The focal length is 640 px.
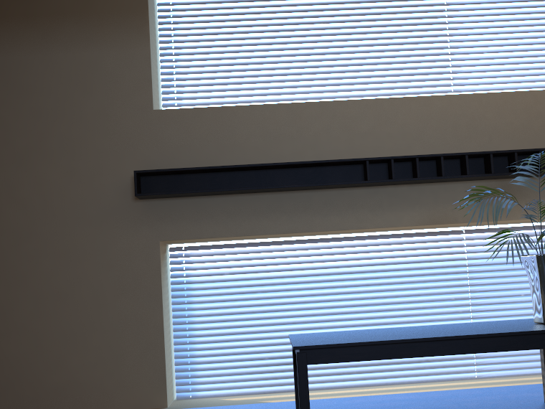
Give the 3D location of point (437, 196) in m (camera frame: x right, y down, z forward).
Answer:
(1.44, -0.07, 5.49)

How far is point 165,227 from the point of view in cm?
545

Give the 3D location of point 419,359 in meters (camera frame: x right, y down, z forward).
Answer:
(1.33, 1.41, 5.67)

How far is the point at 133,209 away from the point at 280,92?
173 cm

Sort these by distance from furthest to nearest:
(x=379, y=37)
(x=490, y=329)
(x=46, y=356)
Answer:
(x=379, y=37), (x=46, y=356), (x=490, y=329)

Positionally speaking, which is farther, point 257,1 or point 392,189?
point 257,1

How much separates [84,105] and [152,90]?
590 millimetres

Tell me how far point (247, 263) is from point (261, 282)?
210 millimetres

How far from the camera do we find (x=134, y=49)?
564cm

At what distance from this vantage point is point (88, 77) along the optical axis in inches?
221

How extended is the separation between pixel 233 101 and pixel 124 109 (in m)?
1.00

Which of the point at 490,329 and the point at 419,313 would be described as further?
the point at 419,313

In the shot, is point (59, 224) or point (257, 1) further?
point (257, 1)

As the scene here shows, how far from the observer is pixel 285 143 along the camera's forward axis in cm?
555

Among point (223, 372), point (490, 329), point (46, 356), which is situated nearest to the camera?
point (490, 329)

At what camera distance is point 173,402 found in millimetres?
5503

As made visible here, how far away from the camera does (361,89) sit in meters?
5.97

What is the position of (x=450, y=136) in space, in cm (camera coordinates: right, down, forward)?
(156, -59, 556)

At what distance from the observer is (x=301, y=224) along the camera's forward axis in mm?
5461

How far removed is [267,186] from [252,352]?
60.1 inches

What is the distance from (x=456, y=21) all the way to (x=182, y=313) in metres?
3.74

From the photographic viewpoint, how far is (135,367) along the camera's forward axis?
5304 mm

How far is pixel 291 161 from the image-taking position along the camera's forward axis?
18.1 ft
